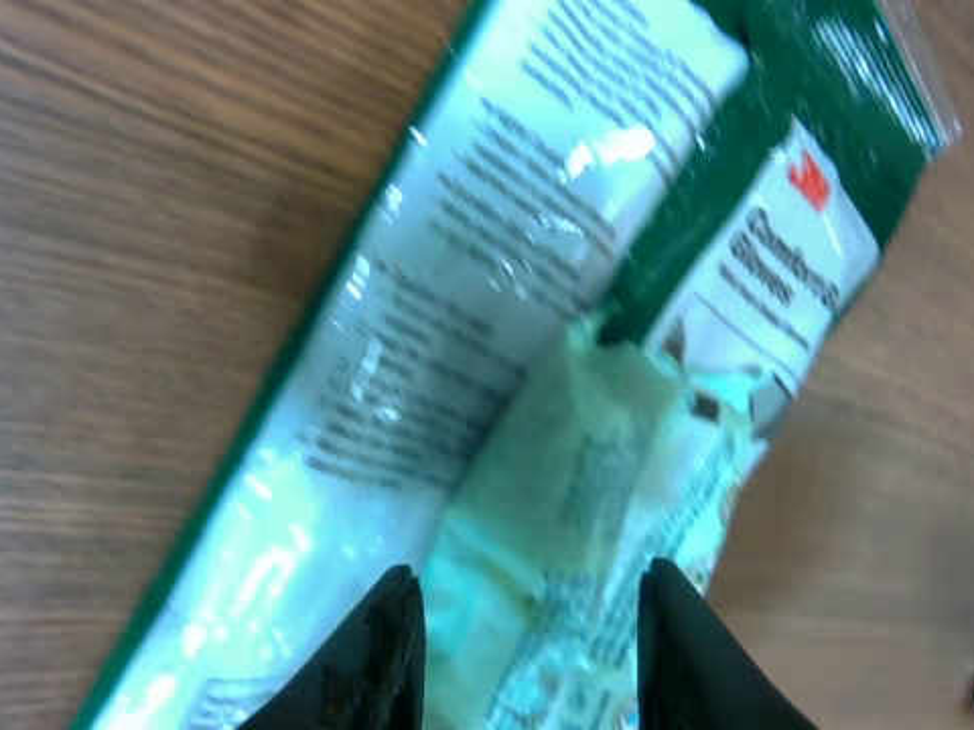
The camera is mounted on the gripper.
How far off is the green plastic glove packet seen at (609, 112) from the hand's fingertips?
About 3.6 in.

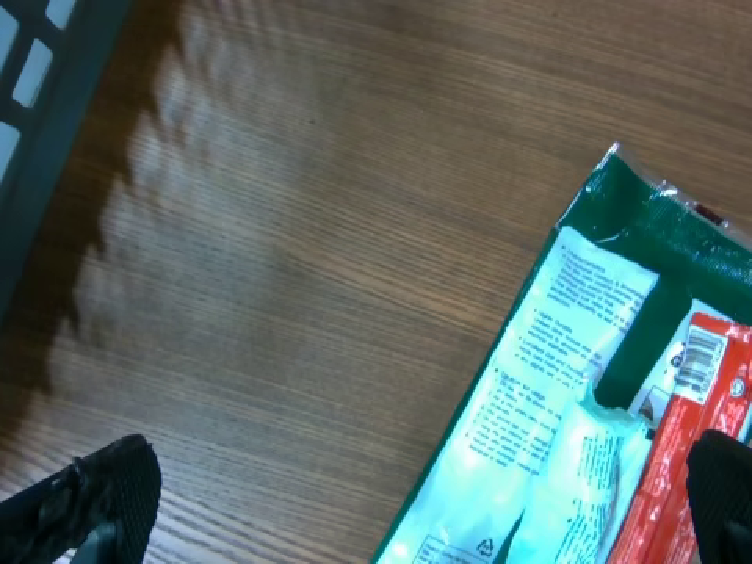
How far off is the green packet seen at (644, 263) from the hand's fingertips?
About 7.4 in.

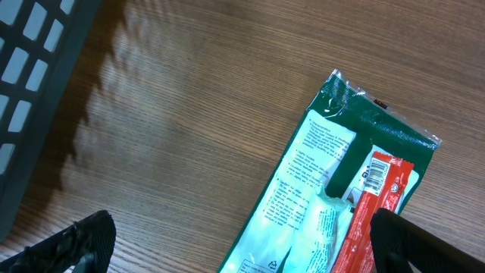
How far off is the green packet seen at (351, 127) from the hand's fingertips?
About 7.5 in.

